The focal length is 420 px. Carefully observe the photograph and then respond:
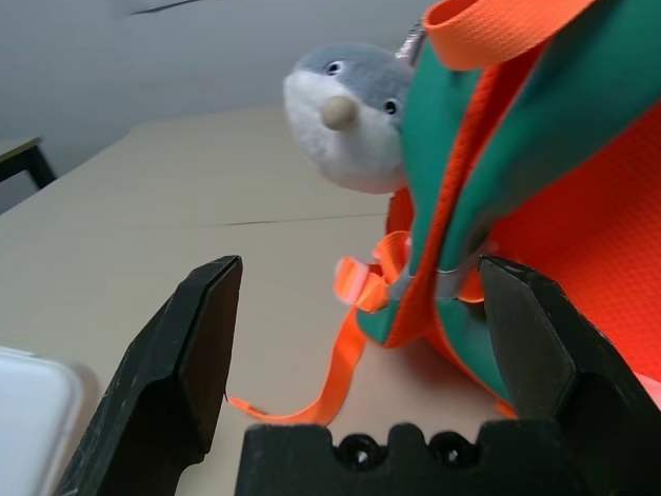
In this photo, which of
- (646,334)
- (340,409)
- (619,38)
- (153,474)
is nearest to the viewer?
(153,474)

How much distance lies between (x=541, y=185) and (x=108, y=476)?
185 mm

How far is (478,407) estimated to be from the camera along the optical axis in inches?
10.75

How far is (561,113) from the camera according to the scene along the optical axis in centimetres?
15.5

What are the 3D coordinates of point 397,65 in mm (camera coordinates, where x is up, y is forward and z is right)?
(86, 193, 31)

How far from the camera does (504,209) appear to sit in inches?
7.34

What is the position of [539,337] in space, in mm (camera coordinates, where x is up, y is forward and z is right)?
(-19, 90, 46)

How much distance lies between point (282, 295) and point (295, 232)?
4.51 inches

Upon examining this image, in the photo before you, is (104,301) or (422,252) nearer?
(422,252)

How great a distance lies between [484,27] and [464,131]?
0.125ft

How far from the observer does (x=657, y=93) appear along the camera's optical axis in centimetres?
14.9

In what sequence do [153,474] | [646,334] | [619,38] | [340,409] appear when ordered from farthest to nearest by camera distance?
[340,409] > [646,334] > [619,38] > [153,474]

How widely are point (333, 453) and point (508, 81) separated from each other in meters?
0.152

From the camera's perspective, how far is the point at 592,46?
5.57 inches

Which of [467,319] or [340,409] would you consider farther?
[340,409]

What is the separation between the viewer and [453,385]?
0.291 meters

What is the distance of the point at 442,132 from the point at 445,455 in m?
0.141

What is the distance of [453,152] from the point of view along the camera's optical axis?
171 mm

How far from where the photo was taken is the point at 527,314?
9.6 cm

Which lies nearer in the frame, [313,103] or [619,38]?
[619,38]

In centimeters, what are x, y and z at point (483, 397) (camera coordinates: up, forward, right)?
(-10.1, 27.9, 10.3)

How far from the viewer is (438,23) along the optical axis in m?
0.152
